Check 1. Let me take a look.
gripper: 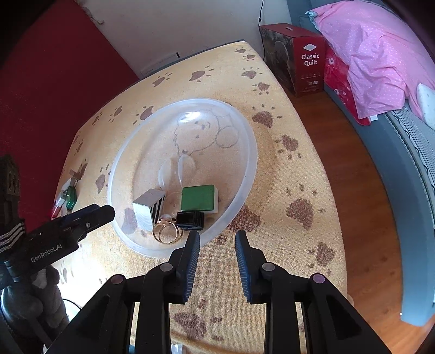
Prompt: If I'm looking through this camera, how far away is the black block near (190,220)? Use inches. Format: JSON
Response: {"result_in": 6.8}

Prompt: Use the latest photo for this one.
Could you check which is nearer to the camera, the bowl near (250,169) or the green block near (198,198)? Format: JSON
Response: {"result": "bowl"}

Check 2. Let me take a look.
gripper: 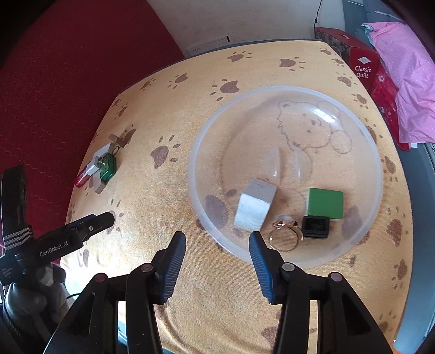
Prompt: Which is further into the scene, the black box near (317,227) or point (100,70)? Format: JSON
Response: {"result": "point (100,70)"}

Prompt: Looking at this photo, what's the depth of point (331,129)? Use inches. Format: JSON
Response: {"result_in": 7.0}

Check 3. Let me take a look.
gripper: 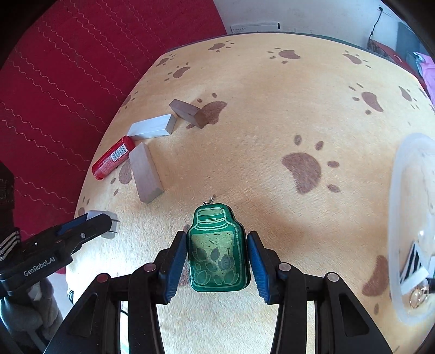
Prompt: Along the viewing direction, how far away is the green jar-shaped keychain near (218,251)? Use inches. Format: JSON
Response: {"result_in": 4.4}

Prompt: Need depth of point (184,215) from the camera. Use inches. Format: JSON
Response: {"result_in": 7.0}

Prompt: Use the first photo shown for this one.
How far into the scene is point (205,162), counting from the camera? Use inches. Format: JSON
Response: {"result_in": 8.6}

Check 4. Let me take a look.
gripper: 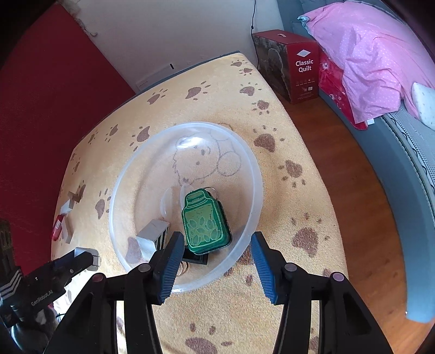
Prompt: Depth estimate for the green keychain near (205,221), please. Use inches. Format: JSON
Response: {"result_in": 6.3}

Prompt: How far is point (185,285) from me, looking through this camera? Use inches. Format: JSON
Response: {"result_in": 5.8}

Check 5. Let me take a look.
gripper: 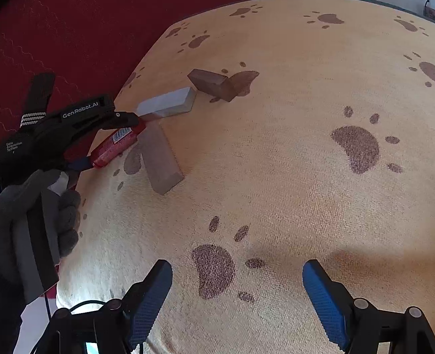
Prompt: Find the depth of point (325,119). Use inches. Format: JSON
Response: {"result_in": 6.2}

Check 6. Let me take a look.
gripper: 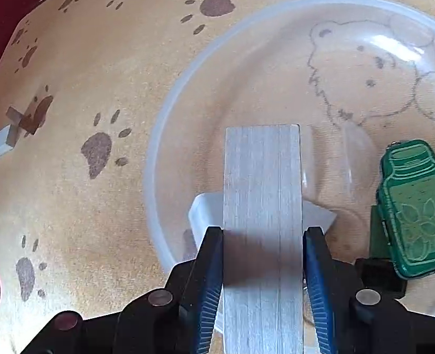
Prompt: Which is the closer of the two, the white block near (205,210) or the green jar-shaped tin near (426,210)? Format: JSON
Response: {"result": "green jar-shaped tin"}

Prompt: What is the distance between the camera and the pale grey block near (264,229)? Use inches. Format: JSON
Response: {"result_in": 4.8}

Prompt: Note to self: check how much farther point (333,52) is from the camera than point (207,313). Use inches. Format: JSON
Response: {"result_in": 4.9}

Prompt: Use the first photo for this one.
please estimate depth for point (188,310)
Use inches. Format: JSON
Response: {"result_in": 6.3}

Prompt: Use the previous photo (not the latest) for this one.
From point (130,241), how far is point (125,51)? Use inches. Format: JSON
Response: {"result_in": 16.2}

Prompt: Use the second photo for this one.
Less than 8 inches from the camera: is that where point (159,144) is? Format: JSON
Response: {"result": false}

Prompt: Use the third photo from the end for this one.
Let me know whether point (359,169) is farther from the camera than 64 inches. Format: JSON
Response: {"result": false}

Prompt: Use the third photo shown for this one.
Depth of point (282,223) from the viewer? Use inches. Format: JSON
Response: {"result_in": 5.7}

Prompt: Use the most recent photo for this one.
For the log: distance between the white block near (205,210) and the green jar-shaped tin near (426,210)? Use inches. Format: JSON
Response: {"result_in": 4.6}

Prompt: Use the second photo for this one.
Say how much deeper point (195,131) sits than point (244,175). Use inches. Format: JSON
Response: {"result_in": 2.2}

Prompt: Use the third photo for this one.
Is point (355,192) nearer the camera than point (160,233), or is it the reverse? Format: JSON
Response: {"result": "point (355,192)"}

